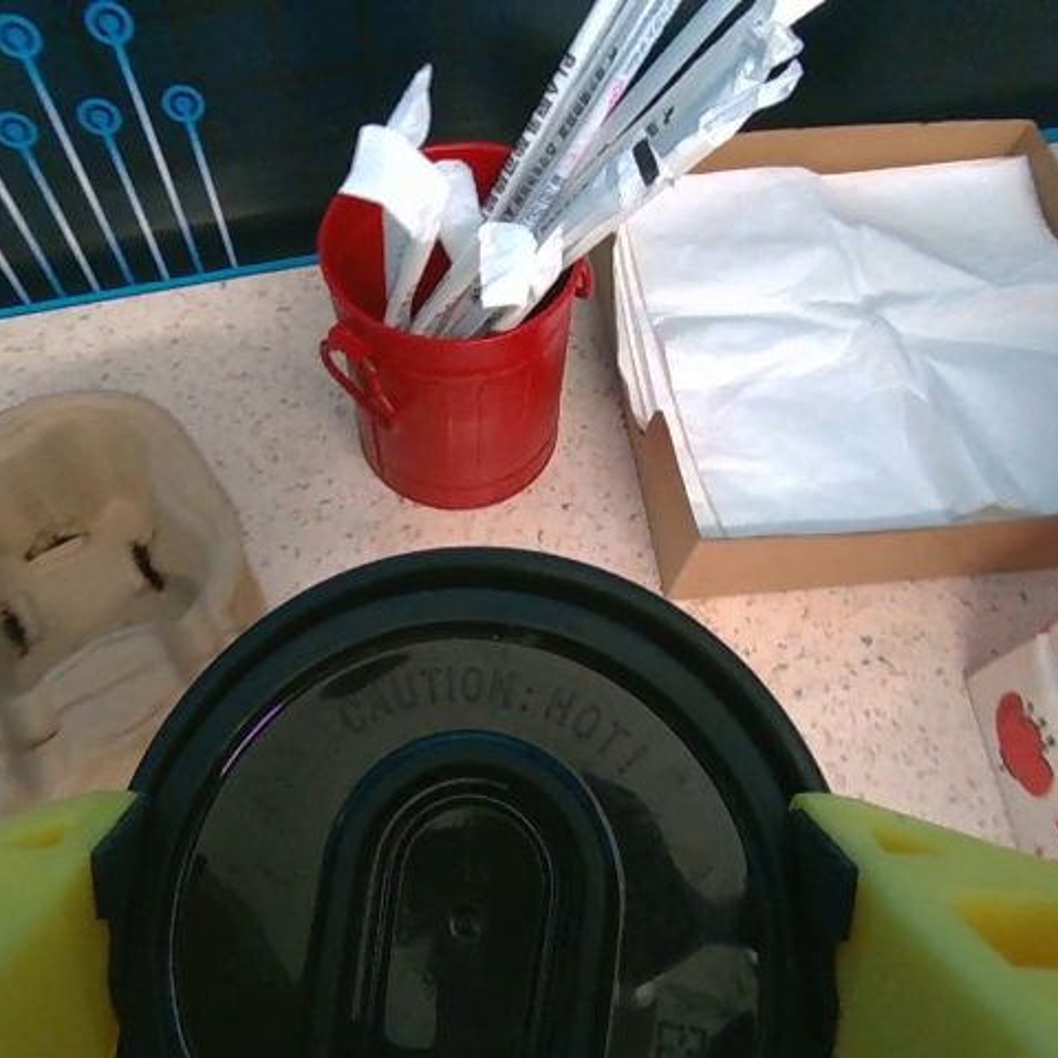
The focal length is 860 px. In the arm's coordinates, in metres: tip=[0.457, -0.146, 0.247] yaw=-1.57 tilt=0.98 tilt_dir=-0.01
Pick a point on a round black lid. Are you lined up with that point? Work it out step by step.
Round black lid: pixel (463, 772)
Going straight down, the gripper lands at: (463, 842)
Error right in the picture ≈ 0.000 m
Error up in the picture ≈ 0.007 m
Picture right, in the arm's axes = (cos(yaw), sin(yaw)) = (cos(-1.57), sin(-1.57)) = (0.001, -1.000)
Picture up, in the arm's axes = (-sin(yaw), cos(yaw)) = (1.000, 0.001)
Move = error right × picture right + error up × picture up = 0.000 × (0.001, -1.000) + 0.007 × (1.000, 0.001) = (0.007, 0.000) m
Target = tip + move = (0.457, -0.146) + (0.007, 0.000) = (0.464, -0.146) m
Length of the move = √(0.007² + 0.000²) = 0.007 m
Lined up (within 0.02 m)? 0.007 < 0.02, so yes
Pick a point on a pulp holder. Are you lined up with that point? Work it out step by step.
Pulp holder: pixel (34, 560)
Going straight down, the gripper lands at: (463, 842)
Error right in the picture ≈ -0.149 m
Error up in the picture ≈ 0.118 m
Picture right, in the arm's axes = (cos(yaw), sin(yaw)) = (cos(-1.57), sin(-1.57)) = (0.001, -1.000)
Picture up, in the arm's axes = (-sin(yaw), cos(yaw)) = (1.000, 0.001)
Move = error right × picture right + error up × picture up = -0.149 × (0.001, -1.000) + 0.118 × (1.000, 0.001) = (0.118, 0.149) m
Target = tip + move = (0.457, -0.146) + (0.118, 0.149) = (0.575, 0.003) m
Length of the move = √(0.118² + 0.149²) = 0.190 m
Lined up (within 0.02 m)? 0.190 ≥ 0.02, so no
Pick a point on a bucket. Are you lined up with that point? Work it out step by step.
Bucket: pixel (452, 386)
Going straight down, the gripper lands at: (463, 842)
Error right in the picture ≈ -0.004 m
Error up in the picture ≈ 0.172 m
Picture right, in the arm's axes = (cos(yaw), sin(yaw)) = (cos(-1.57), sin(-1.57)) = (0.001, -1.000)
Picture up, in the arm's axes = (-sin(yaw), cos(yaw)) = (1.000, 0.001)
Move = error right × picture right + error up × picture up = -0.004 × (0.001, -1.000) + 0.172 × (1.000, 0.001) = (0.172, 0.004) m
Target = tip + move = (0.457, -0.146) + (0.172, 0.004) = (0.629, -0.142) m
Length of the move = √(0.172² + 0.004²) = 0.172 m
Lined up (within 0.02 m)? 0.172 ≥ 0.02, so no
